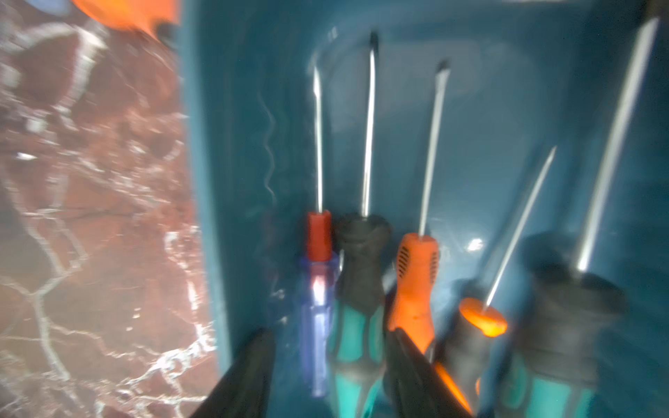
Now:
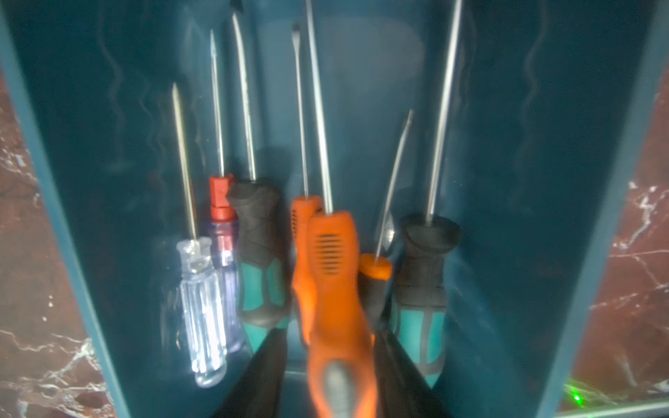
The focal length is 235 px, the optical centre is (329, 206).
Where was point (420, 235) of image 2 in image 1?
[567, 296]
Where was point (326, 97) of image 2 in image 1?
[452, 130]
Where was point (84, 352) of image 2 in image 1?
[159, 365]
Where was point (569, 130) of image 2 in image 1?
out of view
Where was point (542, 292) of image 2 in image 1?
out of view
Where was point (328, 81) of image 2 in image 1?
[456, 113]
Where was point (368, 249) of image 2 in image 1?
[480, 298]
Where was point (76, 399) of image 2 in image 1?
[147, 408]
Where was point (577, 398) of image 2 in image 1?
out of view
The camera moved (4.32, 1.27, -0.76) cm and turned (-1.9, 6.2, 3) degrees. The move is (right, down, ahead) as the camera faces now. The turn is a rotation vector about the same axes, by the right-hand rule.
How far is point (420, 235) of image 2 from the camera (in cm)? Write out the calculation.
Same point in image 1: (567, 296)
Lens distortion: small
Without the rotation = (567, 296) rotated by (1.9, -6.2, -3) degrees = (522, 269)
Shift in x = 522 − 420 = 102 px
Pixels from centre = 522 − 329 = 193 px
Depth = (focal length × move right − pixels from centre × move ahead) / shift = (235 × 4.32 − 193 × (-0.76)) / 102 = (1015.2 − (-146.68)) / 102 = 1161.88 / 102 = 11.4 cm
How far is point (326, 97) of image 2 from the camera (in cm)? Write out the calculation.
Same point in image 1: (452, 130)
Lens distortion: small, but non-square pixels can throw off triangulation
Depth by eye ≈ 11.7 cm
